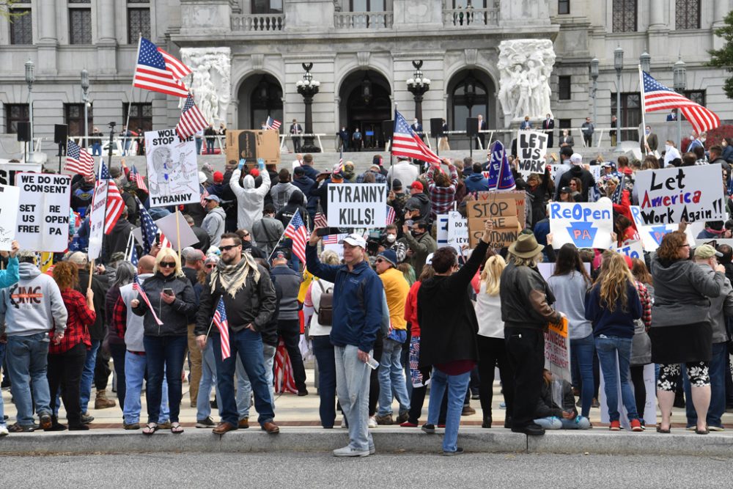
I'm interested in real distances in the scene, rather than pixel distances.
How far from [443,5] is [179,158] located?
1168 inches

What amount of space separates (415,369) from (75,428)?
3.36m

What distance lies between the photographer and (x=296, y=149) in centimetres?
3869

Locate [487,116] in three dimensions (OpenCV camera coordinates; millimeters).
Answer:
(4619, -4884, 44062)

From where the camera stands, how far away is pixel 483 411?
11.0m

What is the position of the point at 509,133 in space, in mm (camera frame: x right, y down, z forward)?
(4998, -3880, 40562)

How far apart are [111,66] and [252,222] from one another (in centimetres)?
2918

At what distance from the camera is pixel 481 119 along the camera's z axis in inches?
1547

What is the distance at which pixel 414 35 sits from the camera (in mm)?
41906

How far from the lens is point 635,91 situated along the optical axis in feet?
152

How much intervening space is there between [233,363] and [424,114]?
32.1 m

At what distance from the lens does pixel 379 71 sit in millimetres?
42719

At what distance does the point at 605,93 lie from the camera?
151ft

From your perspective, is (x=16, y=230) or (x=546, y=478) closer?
(x=546, y=478)

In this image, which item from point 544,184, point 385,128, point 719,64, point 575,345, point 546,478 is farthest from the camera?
point 719,64

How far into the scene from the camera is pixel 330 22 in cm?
4238

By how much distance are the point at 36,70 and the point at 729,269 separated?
1553 inches

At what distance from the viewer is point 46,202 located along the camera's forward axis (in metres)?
12.5

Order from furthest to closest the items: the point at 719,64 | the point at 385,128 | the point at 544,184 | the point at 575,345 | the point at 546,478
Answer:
the point at 719,64 > the point at 385,128 > the point at 544,184 > the point at 575,345 > the point at 546,478

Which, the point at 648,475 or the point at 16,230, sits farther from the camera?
the point at 16,230

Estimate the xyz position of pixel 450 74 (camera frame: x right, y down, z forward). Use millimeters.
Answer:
(3049, -6177, 42031)

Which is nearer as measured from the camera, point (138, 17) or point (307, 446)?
point (307, 446)

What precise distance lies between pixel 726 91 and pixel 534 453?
33876 millimetres
